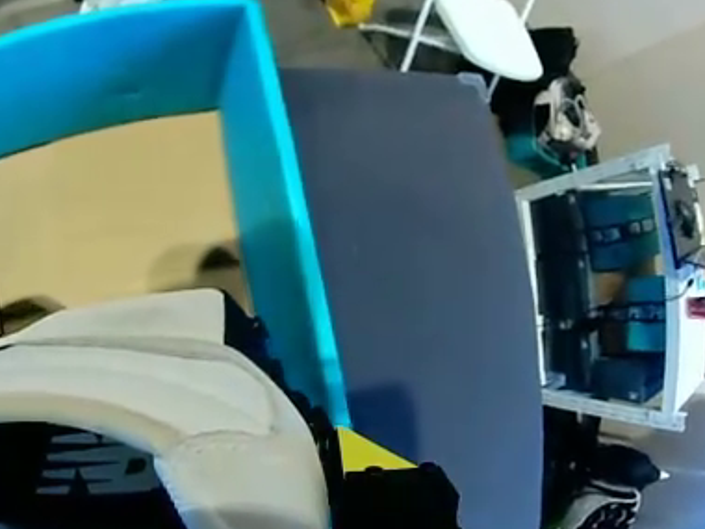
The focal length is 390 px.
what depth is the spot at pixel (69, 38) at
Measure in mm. 145 mm
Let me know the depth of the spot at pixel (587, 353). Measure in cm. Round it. 114 cm
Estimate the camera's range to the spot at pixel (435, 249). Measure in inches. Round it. 15 in
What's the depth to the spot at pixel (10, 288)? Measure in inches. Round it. 8 in
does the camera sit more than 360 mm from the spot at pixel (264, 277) No
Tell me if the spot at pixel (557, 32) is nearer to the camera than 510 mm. No
